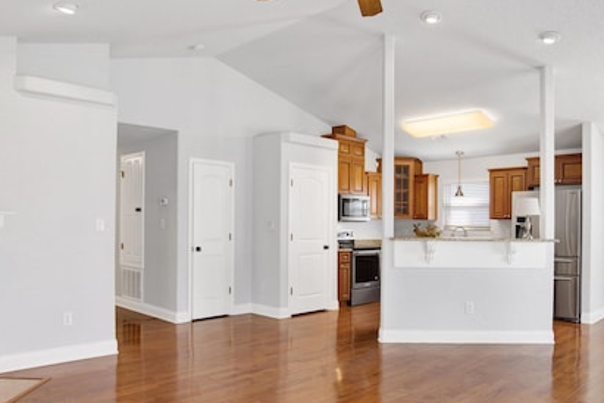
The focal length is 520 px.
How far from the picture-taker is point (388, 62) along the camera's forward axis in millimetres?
5441

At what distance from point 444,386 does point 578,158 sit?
4.55 m

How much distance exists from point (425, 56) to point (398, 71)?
464mm

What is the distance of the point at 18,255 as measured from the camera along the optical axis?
4.23 metres

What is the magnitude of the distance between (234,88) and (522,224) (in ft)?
14.0

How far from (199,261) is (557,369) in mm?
4062

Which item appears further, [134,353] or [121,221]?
[121,221]

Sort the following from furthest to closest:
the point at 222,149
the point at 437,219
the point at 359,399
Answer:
1. the point at 437,219
2. the point at 222,149
3. the point at 359,399

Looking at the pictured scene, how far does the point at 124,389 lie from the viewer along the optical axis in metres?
3.76

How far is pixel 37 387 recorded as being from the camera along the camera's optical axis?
3765mm

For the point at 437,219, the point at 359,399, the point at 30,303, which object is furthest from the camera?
the point at 437,219

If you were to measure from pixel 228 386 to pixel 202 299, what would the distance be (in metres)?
2.66

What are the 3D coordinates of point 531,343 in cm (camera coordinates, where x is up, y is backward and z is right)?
(-148, -539, 238)

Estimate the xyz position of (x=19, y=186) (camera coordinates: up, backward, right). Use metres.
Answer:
(0.13, -4.25, -2.34)

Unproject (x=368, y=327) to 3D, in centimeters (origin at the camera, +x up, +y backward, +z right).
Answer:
(-149, -609, 78)

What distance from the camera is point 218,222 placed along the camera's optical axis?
665cm

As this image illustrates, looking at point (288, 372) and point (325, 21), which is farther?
point (325, 21)

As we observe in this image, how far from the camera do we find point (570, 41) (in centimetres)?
490

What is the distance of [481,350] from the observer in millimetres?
5069

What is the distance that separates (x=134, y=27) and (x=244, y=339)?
320cm

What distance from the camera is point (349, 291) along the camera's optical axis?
25.0 feet

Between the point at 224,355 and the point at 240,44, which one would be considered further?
the point at 240,44

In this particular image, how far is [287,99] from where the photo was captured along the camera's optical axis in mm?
7486
